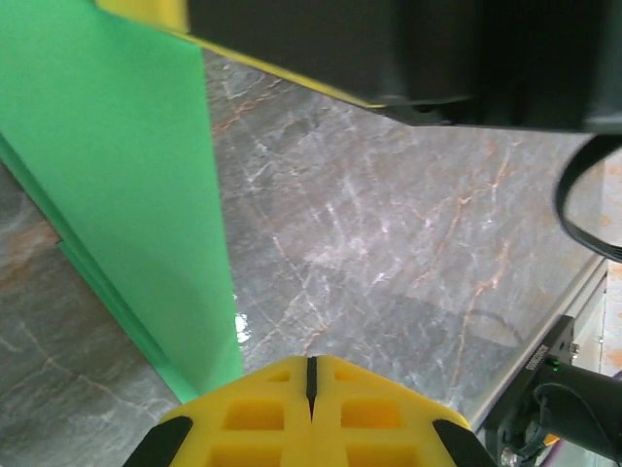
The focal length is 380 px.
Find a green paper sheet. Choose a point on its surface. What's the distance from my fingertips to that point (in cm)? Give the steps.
Where the fingertips would meet: at (311, 376), depth ≈ 9.4 cm
Green paper sheet: at (107, 143), depth ≈ 8.5 cm
Forward = object depth - fingertip depth = 8.5 - 9.4 = -0.9 cm
Right of the fingertips ≈ -4.6 cm
Down from the fingertips ≈ -5.5 cm
Straight-line distance = √(forward² + right² + down²) = √((-0.9)² + (-4.6)² + (-5.5)²) = 7.2 cm
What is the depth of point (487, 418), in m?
0.28
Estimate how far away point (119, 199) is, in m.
0.09
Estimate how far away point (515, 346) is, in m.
0.31
